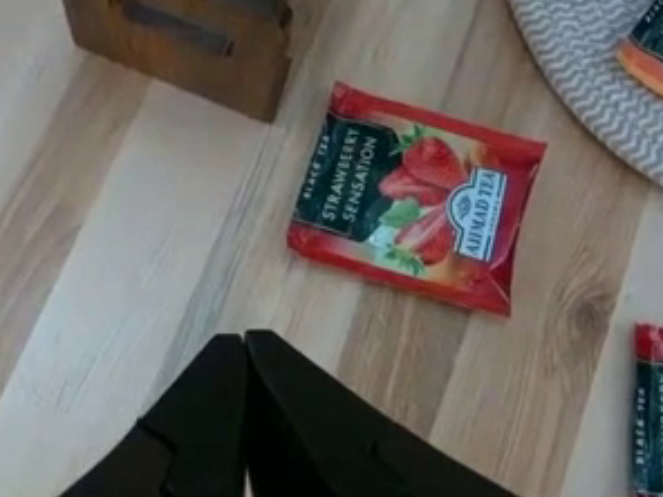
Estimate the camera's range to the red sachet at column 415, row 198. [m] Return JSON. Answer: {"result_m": 0.254}
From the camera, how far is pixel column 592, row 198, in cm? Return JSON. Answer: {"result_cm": 27.2}
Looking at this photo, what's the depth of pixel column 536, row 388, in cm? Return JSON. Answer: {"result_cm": 25.2}
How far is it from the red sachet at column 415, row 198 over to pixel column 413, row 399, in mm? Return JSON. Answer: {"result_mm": 66}
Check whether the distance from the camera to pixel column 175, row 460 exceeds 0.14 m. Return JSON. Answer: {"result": false}
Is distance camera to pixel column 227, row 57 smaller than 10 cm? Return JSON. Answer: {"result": false}
